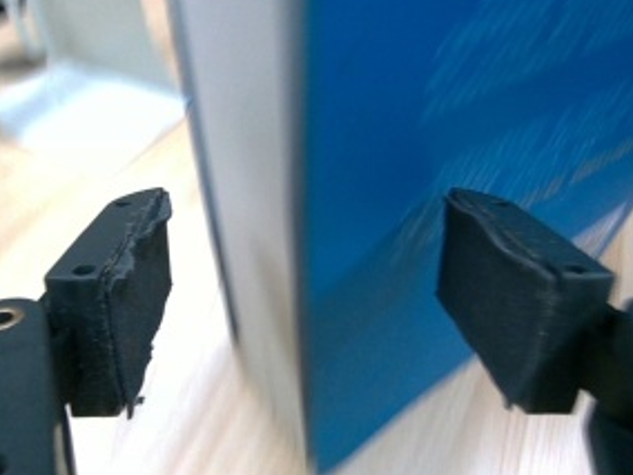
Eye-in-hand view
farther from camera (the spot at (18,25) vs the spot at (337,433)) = The spot at (18,25).
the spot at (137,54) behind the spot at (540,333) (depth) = 25 cm.
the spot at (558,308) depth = 7 cm.
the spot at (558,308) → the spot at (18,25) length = 41 cm.
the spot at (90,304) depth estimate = 7 cm.
